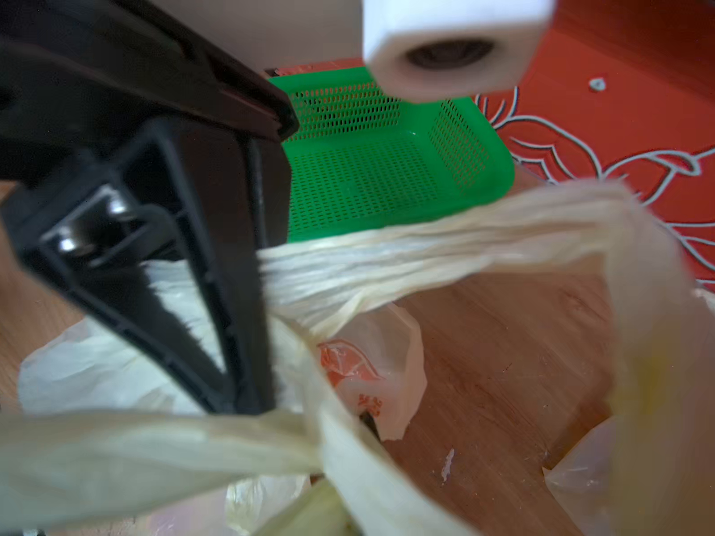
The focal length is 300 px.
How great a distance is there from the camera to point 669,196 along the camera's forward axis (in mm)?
416

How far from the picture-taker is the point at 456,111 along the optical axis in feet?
1.427

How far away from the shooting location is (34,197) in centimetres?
8.0

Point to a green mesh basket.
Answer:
(378, 161)

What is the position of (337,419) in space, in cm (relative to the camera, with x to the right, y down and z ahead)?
(-0.5, 3.9, 8.3)

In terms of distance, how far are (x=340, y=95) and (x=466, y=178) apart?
22.5 centimetres

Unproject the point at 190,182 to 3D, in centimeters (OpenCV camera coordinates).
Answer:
(-3.9, -1.9, 7.0)

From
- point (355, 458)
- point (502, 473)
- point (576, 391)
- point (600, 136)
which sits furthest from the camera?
point (600, 136)

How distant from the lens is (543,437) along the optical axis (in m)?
0.321

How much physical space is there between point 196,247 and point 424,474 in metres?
0.315

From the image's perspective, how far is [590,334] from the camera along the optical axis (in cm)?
37.9

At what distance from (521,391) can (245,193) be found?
368 millimetres

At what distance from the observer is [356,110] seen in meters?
0.481

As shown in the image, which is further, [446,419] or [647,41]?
[647,41]

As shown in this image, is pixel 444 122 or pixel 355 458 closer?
pixel 355 458

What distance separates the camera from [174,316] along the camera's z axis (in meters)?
0.094

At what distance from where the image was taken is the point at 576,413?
33.4cm

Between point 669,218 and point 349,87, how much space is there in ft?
1.638
